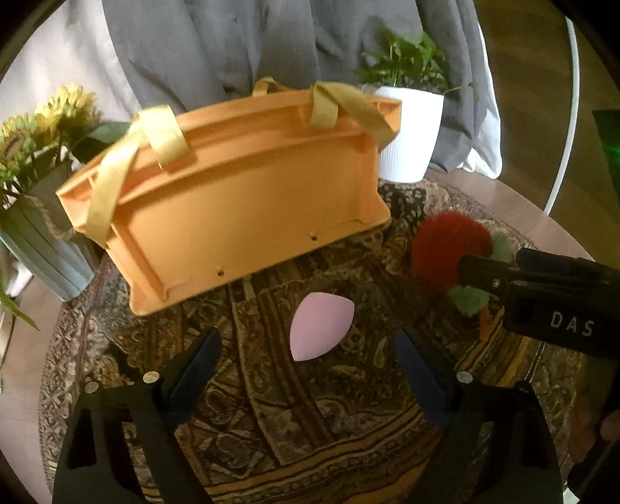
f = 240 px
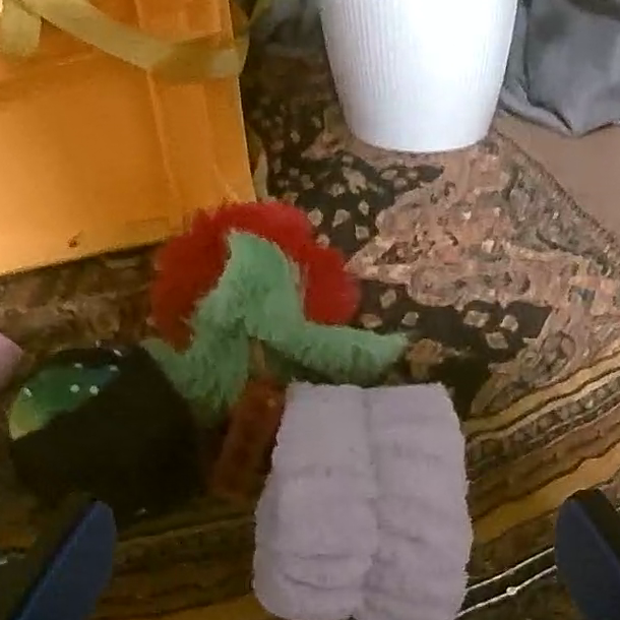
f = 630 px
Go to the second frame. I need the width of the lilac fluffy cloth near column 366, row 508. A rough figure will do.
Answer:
I'd put it at 5 cm.
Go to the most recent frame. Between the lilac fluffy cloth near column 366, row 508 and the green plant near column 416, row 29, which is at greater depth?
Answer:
The green plant is deeper.
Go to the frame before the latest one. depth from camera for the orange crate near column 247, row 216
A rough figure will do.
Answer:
I'd estimate 19 cm.
